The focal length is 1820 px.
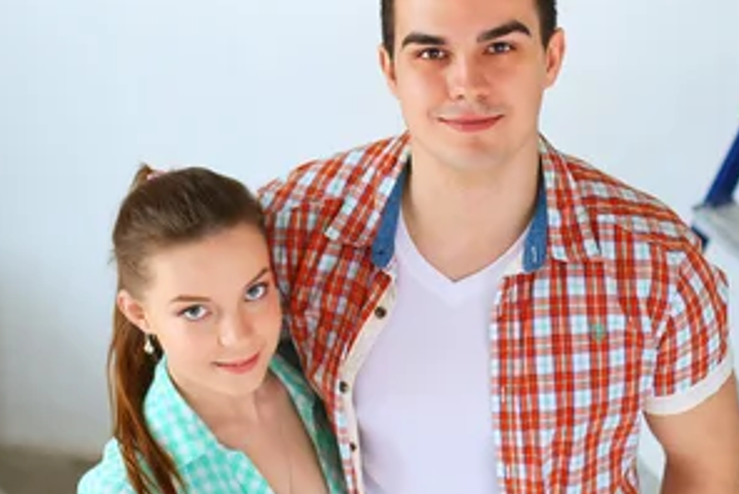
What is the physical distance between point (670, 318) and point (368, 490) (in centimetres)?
36

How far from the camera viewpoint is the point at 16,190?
3243 millimetres

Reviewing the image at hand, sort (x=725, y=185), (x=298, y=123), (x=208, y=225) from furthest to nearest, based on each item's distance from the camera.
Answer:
(x=298, y=123), (x=725, y=185), (x=208, y=225)

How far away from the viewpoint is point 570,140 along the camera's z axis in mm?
3022

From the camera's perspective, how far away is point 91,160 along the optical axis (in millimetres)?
3195

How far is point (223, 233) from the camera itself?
5.64 feet

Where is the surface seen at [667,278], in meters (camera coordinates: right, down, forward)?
(0.30, 0.03, 1.81)

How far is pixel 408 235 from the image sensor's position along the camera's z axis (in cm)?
185

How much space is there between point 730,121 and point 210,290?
4.83 feet

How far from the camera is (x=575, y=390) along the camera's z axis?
5.93 ft

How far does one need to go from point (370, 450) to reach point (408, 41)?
0.42m

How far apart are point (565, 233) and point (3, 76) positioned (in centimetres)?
160

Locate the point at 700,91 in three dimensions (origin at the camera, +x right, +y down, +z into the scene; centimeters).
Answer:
(54, -25, 295)

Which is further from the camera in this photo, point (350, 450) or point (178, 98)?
point (178, 98)

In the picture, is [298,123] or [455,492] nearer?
[455,492]

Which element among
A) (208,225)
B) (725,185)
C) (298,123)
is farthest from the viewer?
(298,123)

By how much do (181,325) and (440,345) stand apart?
0.89ft

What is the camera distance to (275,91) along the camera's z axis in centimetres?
308

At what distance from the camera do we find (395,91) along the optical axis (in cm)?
182

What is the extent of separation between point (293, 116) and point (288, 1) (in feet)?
0.67

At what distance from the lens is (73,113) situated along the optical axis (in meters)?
3.16

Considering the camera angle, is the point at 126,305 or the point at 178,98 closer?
the point at 126,305

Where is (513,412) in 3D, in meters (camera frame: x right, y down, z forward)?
(0.14, 0.16, 1.80)
